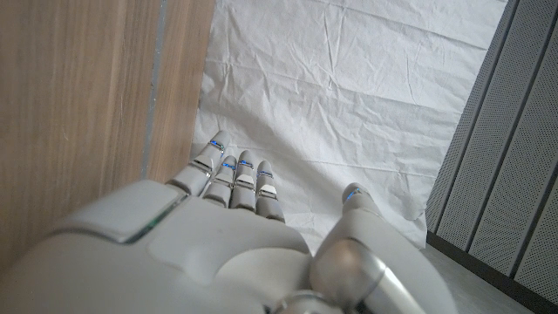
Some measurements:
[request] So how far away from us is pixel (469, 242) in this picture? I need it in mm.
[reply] Looks like 1138 millimeters.
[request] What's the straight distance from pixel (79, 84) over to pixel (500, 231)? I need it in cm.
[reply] About 165.1 centimeters apart.
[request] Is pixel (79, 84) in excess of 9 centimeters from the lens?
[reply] Yes.
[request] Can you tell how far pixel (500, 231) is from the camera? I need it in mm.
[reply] About 1019 millimeters.
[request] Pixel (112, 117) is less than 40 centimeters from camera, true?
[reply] Yes.
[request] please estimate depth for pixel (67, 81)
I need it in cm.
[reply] Estimated at 15.1 centimeters.
